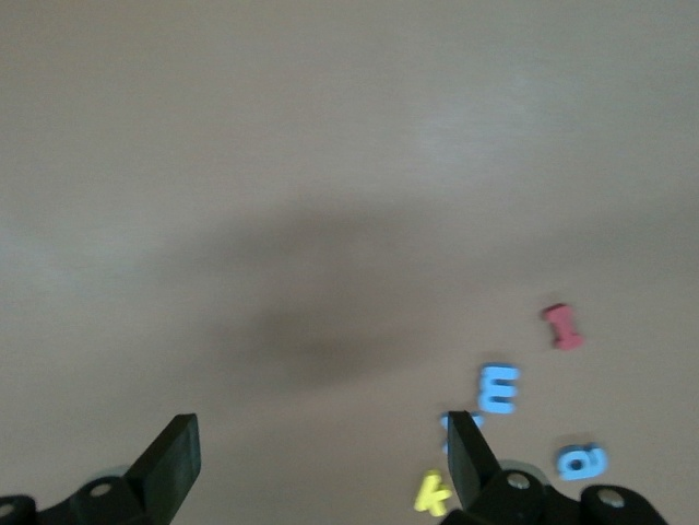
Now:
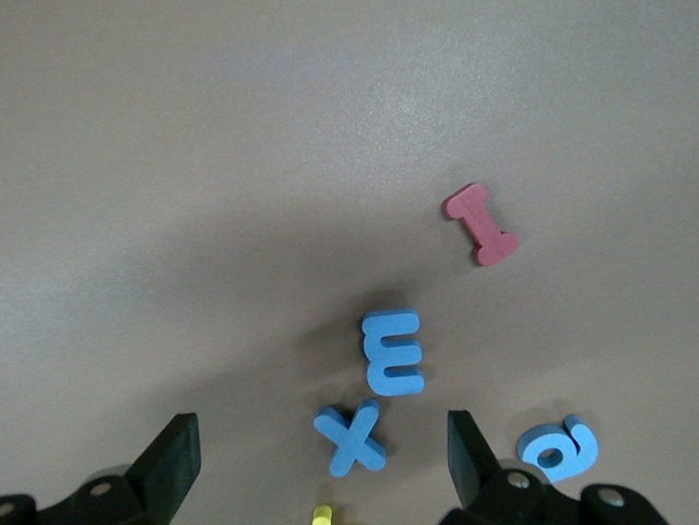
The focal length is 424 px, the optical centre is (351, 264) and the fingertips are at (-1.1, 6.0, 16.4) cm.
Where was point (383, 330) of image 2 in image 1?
[493, 375]
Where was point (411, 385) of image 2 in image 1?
[502, 408]
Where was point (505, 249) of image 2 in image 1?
[575, 343]
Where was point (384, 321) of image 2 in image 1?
[495, 370]
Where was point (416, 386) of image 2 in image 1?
[506, 410]
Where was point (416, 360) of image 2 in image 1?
[509, 395]
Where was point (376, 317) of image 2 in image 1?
[490, 367]
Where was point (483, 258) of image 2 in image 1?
[560, 346]
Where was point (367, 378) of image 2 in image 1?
[477, 400]
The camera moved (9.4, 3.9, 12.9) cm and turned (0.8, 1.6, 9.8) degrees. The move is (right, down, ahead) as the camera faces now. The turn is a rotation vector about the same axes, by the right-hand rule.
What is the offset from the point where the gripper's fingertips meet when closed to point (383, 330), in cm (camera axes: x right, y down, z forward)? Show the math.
Match in image 1: (493, 375)
Lens distortion: small
With the camera's turn undone = (493, 375) rotated by (-0.8, -1.6, -9.8) degrees = (498, 356)
Shift in x = 498 - 383 = 115 px
Pixels from centre = 498 - 351 = 147 px
Depth = (focal length * move right - pixels from centre * move ahead) / shift = (424 * 9.4 - 147 * 12.9) / 115 = (3985.6 - 1896.3) / 115 = 2089.3 / 115 = 18.2 cm
Right of the camera = (x - centre x) * depth / focal length = (383 - 351) * 18.2 / 424 = 1.4 cm
Down from the camera = (y - centre y) * depth / focal length = (330 - 264) * 18.2 / 424 = 2.8 cm
From the fingertips = (right, down, depth) - fingertips = (1.4, 2.8, 18.2) - (-1.1, 6.0, 16.4) = (2.5, -3.2, 1.8) cm
Between the fingers? no
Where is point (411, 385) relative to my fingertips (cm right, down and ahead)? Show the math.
Match in image 1: (502, 408)
Lens distortion: small
With the camera's turn undone = (502, 408) rotated by (-0.8, -1.6, -9.8) degrees = (512, 386)
Shift in x = 512 - 411 = 101 px
Pixels from centre = 512 - 351 = 161 px
Depth = (focal length * move right - pixels from centre * move ahead) / shift = (424 * 9.4 - 161 * 12.9) / 101 = (3985.6 - 2076.9) / 101 = 1908.7 / 101 = 18.9 cm
Right of the camera = (x - centre x) * depth / focal length = (411 - 351) * 18.9 / 424 = 2.7 cm
Down from the camera = (y - centre y) * depth / focal length = (385 - 264) * 18.9 / 424 = 5.4 cm
From the fingertips = (right, down, depth) - fingertips = (2.7, 5.4, 18.9) - (-1.1, 6.0, 16.4) = (3.8, -0.6, 2.5) cm
Between the fingers? no
